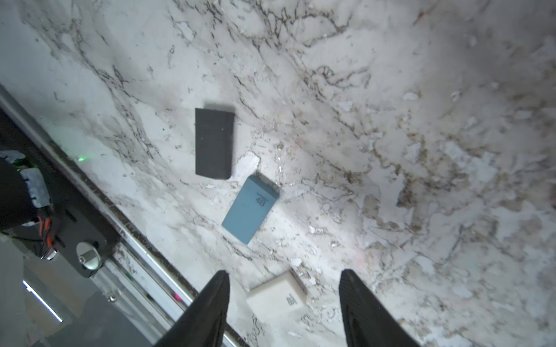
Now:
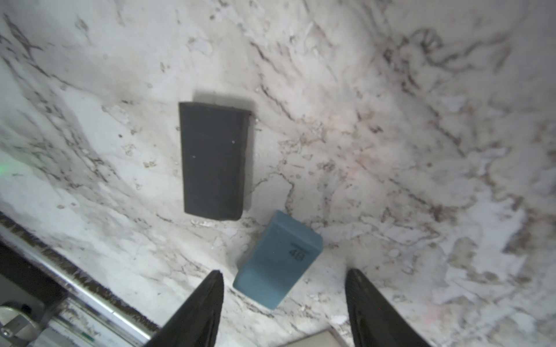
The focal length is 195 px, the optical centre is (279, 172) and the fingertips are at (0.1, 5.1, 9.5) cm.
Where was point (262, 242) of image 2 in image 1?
[240, 193]
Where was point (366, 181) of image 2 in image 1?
[302, 155]
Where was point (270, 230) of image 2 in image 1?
[245, 185]
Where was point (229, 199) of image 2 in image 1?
[221, 165]
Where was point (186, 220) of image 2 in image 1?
[197, 183]
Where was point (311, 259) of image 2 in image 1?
[269, 205]
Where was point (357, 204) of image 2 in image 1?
[299, 171]
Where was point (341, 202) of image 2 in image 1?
[289, 170]
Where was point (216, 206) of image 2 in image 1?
[213, 170]
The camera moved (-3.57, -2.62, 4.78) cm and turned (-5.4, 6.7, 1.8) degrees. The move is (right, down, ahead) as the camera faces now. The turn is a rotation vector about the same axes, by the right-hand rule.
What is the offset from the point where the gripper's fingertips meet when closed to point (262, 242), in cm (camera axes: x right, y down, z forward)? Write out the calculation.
Match in image 1: (240, 193)
Lens distortion: small
With the camera's turn undone = (240, 193) rotated by (5.4, -6.7, -1.8) degrees = (216, 176)
Shift in y = 176 - 242 = -66 px
Pixels from centre = 176 - 172 = 4 px
Depth = (focal length × move down - pixels from centre × move ahead) / shift = (195 × (-2.62) - 4 × 4.78) / (-66) = (-510.9 - 19.12) / (-66) = -530.02 / (-66) = 8.0 cm
Right of the camera ≈ -0.7 cm
Down from the camera ≈ 2.7 cm
From the fingertips = (right, down, depth) - fingertips = (-0.7, 2.7, 8.0) - (0.1, 5.1, 9.5) = (-0.8, -2.4, -1.5) cm
Between the fingers? no
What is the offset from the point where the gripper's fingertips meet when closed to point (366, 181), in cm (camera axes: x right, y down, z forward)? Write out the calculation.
Match in image 1: (302, 155)
Lens distortion: small
With the camera's turn undone = (302, 155) rotated by (5.4, -6.7, -1.8) degrees = (278, 136)
Shift in x = 278 - 366 = -88 px
Pixels from centre = 278 - 279 = -1 px
Depth = (focal length × move right - pixels from centre × move ahead) / shift = (195 × (-3.57) - (-1) × 4.78) / (-88) = (-696.15 - (-4.78)) / (-88) = -691.37 / (-88) = 7.9 cm
Right of the camera = (x - centre x) × depth / focal length = (366 - 279) × 7.9 / 195 = 3.5 cm
Down from the camera = (y - centre y) × depth / focal length = (181 - 172) × 7.9 / 195 = 0.4 cm
From the fingertips = (right, down, depth) - fingertips = (3.5, 0.4, 7.9) - (0.1, 5.1, 9.5) = (3.4, -4.7, -1.6) cm
Between the fingers? no
